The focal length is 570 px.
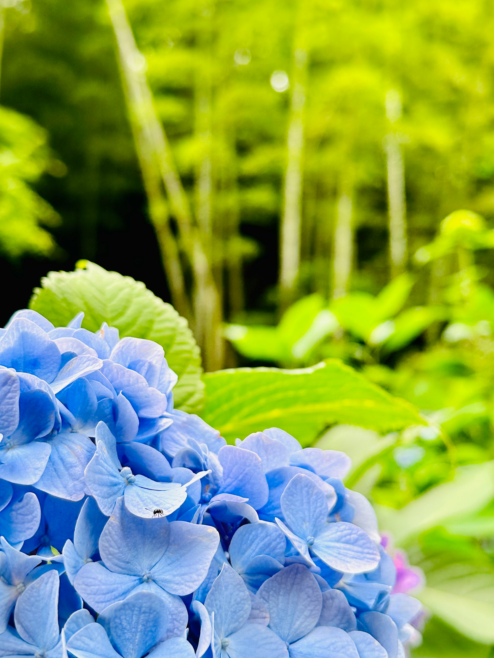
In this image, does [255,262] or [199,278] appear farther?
[255,262]

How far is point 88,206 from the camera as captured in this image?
5723 mm

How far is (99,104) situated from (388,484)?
5.33m

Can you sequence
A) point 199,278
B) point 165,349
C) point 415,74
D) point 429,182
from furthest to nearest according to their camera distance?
point 429,182, point 415,74, point 199,278, point 165,349

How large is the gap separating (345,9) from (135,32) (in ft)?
5.85

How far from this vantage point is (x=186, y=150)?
12.8 ft

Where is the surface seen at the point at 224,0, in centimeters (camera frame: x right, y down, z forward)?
(-14, -218, 381)

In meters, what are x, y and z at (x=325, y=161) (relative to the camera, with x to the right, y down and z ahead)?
(0.58, -1.24, 4.24)

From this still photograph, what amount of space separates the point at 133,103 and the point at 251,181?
210cm

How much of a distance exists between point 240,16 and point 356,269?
2.34 m

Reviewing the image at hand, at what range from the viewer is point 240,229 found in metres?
5.82

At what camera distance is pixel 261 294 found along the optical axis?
581 centimetres

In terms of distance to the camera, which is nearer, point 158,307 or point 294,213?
point 158,307

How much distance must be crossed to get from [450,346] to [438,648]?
73 centimetres

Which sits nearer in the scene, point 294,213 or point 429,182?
point 294,213

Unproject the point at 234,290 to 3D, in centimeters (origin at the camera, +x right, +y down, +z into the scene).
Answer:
(-11, -36, 529)

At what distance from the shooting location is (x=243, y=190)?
5214 mm

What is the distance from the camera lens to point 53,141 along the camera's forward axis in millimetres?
5497

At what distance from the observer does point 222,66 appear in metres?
4.01

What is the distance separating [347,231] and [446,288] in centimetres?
175

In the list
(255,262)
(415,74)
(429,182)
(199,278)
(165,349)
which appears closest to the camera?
(165,349)

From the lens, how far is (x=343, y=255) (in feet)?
12.9

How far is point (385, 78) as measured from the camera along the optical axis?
3664 mm
